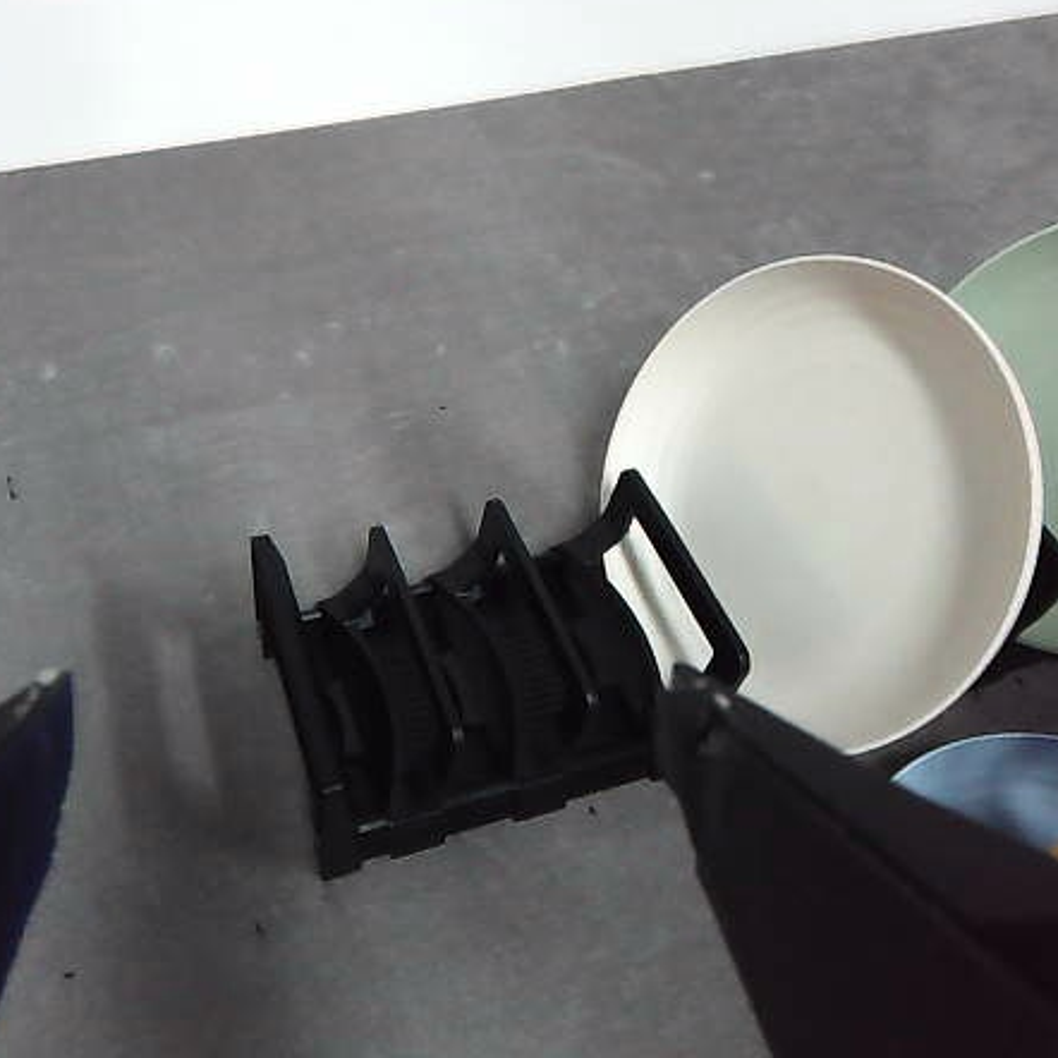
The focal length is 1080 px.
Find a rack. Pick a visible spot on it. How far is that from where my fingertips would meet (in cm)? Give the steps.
Where the fingertips would meet: at (369, 704), depth ≈ 13.3 cm
Rack: at (472, 678), depth ≈ 48.7 cm
Forward = object depth - fingertip depth = 48.7 - 13.3 = 35.4 cm
Right of the fingertips ≈ 4.6 cm
Down from the fingertips ≈ 6.0 cm
Straight-line distance = √(forward² + right² + down²) = √(35.4² + 4.6² + 6.0²) = 36.2 cm
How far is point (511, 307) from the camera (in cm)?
68.0
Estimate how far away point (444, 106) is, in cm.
83.1
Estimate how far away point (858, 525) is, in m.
0.44
